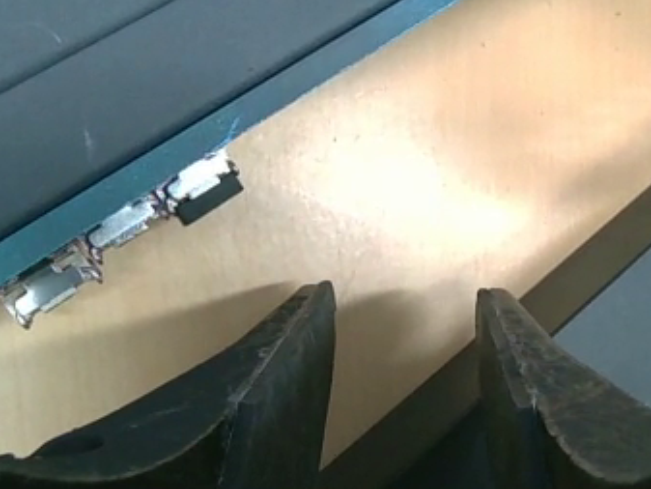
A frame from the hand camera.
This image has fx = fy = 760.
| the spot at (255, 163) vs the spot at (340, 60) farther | spot at (255, 163) |
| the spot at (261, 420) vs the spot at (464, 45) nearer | spot at (261, 420) |
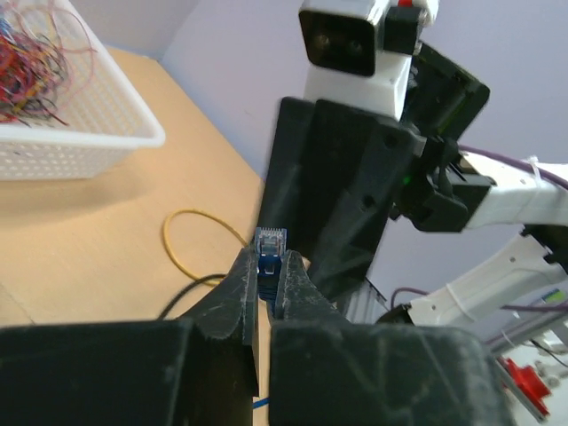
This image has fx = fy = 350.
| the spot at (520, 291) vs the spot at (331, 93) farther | spot at (520, 291) |
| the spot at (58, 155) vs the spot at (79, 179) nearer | spot at (58, 155) |
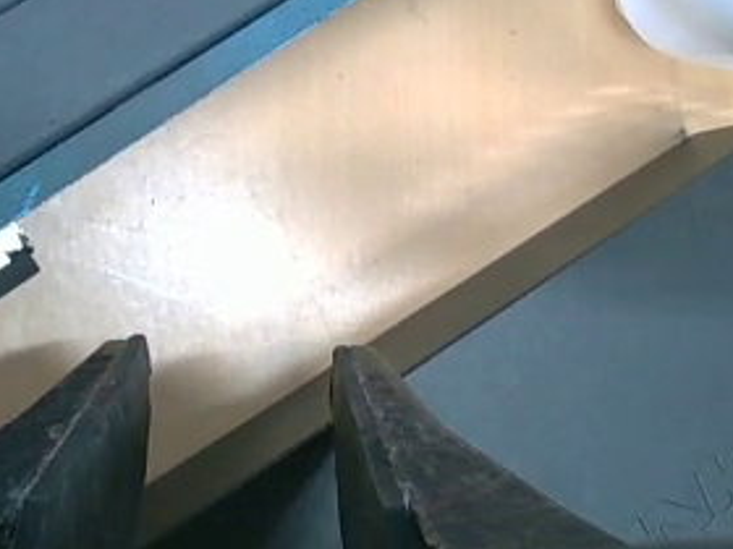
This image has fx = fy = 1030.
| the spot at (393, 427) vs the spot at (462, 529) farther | spot at (393, 427) |
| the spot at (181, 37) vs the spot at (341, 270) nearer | spot at (181, 37) |
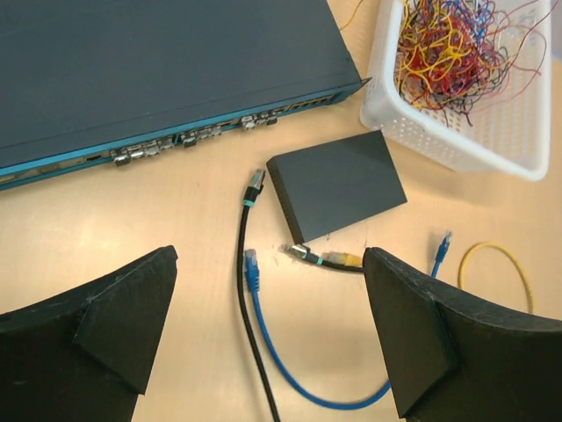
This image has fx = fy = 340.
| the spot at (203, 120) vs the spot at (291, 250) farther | spot at (291, 250) |
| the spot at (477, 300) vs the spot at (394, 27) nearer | spot at (477, 300) |
